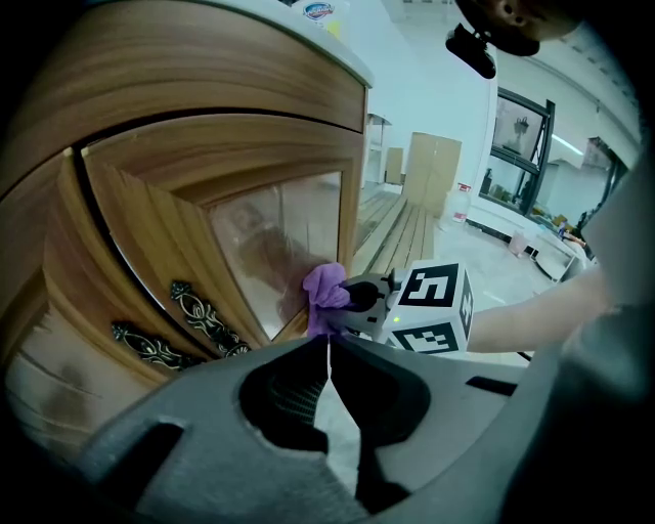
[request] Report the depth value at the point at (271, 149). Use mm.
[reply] Around 92 millimeters
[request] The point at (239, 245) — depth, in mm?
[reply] Around 108 millimeters
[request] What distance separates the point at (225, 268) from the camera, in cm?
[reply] Around 10.0 centimeters
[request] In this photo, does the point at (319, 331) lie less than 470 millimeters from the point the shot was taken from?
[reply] Yes
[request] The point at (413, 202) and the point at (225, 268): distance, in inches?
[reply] Around 89.6 inches
